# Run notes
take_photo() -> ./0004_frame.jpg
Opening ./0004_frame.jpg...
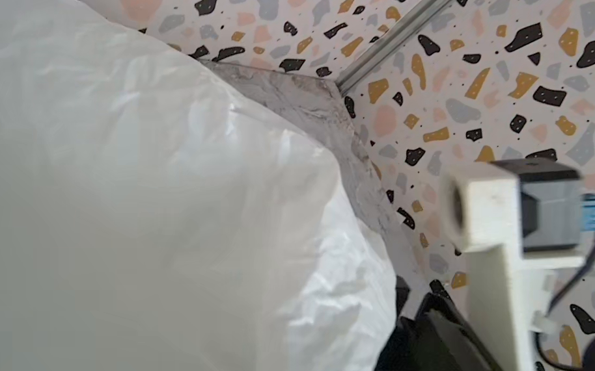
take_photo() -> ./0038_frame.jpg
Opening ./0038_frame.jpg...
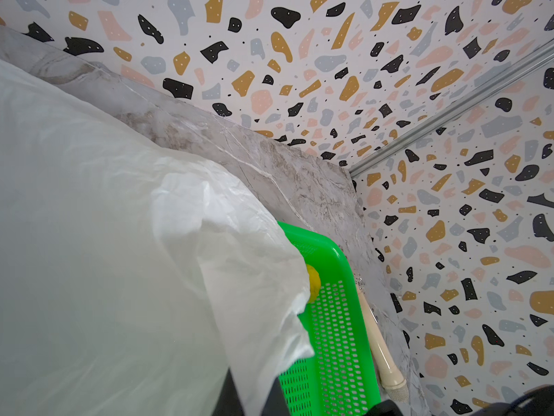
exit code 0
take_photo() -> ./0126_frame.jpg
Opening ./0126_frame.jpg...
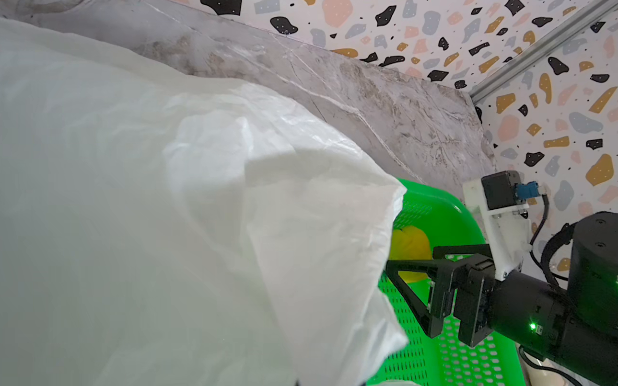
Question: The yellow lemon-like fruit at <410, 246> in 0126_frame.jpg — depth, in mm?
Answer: Around 385mm.

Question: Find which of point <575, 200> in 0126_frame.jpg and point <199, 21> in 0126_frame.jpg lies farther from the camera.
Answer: Point <575, 200> in 0126_frame.jpg is further away.

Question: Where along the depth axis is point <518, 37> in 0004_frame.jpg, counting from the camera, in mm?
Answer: Approximately 740mm.

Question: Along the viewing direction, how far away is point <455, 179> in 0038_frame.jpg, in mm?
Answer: That's 722mm.

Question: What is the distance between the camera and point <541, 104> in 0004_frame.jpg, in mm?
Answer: It's roughly 733mm from the lens.

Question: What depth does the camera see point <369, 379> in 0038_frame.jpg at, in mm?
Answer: 348mm.

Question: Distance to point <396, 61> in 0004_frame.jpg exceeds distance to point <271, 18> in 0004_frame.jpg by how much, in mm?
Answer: 205mm farther.

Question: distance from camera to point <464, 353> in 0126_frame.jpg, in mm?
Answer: Its depth is about 363mm.

